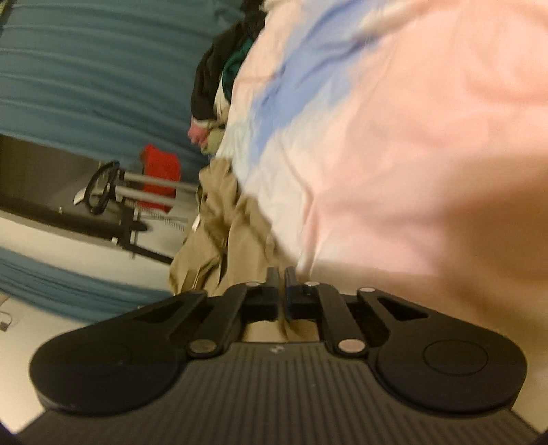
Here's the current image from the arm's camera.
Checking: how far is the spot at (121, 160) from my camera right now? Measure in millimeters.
1273 mm
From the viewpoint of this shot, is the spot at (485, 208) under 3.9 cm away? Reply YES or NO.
NO
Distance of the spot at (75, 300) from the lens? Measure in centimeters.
142.0 cm
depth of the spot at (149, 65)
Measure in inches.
45.3 in
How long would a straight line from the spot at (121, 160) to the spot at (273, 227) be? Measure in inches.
55.4 in
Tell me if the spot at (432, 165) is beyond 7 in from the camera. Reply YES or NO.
NO
